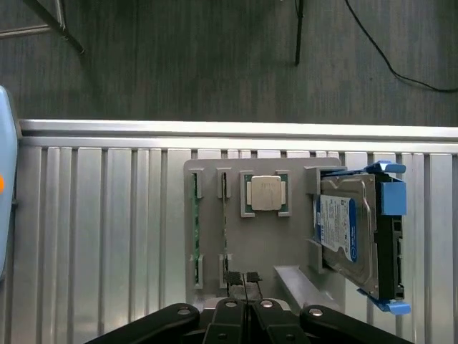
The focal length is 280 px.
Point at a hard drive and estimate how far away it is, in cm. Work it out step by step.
Location: (358, 236)
Edge pixels: (356, 174), (360, 287)
Span in pixels = sqrt((360 - 356)**2 + (287 - 174)**2) = 113 px
Actual span ~ 10.0 cm
Depth = focal length * actual span / span in pixels = 280 * 10.0 / 113 = 24.8 cm
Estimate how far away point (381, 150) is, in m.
0.384
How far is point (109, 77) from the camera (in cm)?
120.9
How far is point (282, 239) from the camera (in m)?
0.369
